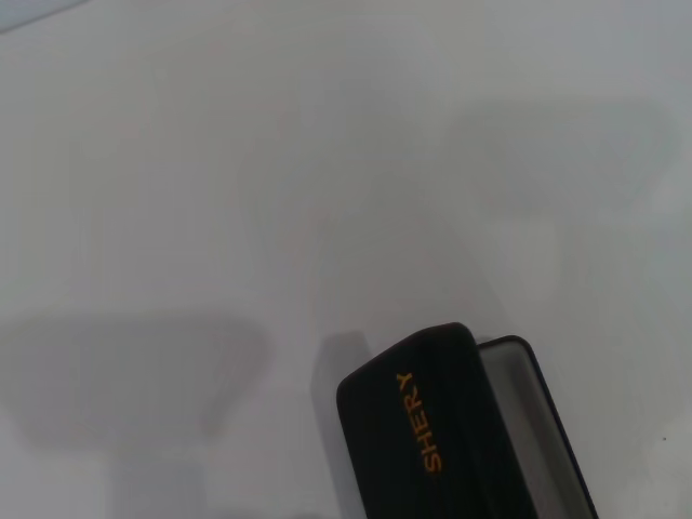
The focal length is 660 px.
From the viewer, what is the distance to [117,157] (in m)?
0.292

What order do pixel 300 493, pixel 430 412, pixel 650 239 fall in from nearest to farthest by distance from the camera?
1. pixel 430 412
2. pixel 300 493
3. pixel 650 239

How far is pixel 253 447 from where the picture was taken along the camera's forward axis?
25.3 centimetres

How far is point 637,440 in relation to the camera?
0.261m

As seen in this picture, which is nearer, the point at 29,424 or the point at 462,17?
the point at 29,424

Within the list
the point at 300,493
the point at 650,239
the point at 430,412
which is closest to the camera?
the point at 430,412

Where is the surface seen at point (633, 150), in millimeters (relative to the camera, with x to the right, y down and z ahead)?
(135, -51, 304)

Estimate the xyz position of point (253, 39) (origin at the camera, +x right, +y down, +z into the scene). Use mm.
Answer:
(-41, -107, 316)

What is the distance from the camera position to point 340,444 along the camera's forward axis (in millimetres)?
255

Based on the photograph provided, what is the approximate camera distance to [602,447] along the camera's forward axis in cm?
25.9

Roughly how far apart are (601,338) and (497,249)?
5.6 cm

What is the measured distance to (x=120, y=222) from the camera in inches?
11.09

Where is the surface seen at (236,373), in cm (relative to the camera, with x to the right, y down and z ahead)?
(-4.1, 4.4, 26.2)

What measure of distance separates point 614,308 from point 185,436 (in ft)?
0.598

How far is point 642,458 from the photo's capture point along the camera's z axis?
0.258 m

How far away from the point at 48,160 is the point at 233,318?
109 mm

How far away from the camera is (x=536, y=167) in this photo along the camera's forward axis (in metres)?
0.300

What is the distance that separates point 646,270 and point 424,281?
0.096 metres

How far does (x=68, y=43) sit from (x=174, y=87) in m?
0.055

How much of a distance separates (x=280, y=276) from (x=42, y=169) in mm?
114

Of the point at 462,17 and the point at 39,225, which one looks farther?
the point at 462,17

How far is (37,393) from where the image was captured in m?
0.256

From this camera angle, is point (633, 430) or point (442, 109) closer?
point (633, 430)
